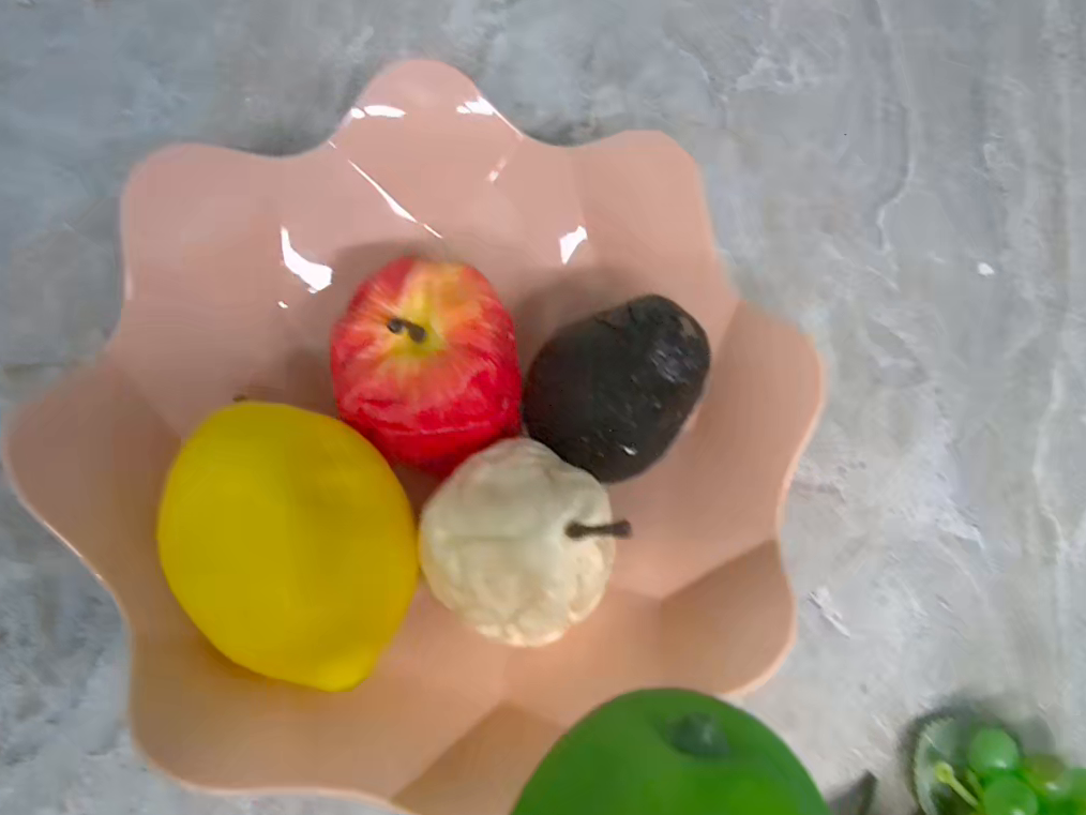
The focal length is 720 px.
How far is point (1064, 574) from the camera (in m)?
0.34
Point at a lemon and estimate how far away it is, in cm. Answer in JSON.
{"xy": [286, 534], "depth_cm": 20.2}
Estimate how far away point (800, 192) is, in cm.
36.5
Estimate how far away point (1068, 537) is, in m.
0.34
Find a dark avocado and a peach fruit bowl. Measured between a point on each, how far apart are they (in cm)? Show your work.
Dark avocado: pixel (614, 378), depth ≈ 23.6 cm
Peach fruit bowl: pixel (250, 240), depth ≈ 26.0 cm
Offset across the image ≈ 14.2 cm
Depth offset = 26.0 − 23.6 = 2.4 cm
Distance = √(offset across the image² + depth offset²) = √(14.2² + 2.4²) = 14.4 cm
